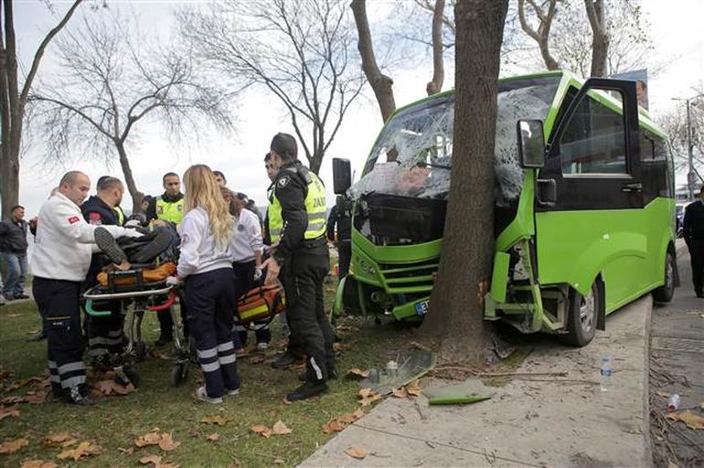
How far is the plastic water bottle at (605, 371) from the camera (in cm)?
456.6
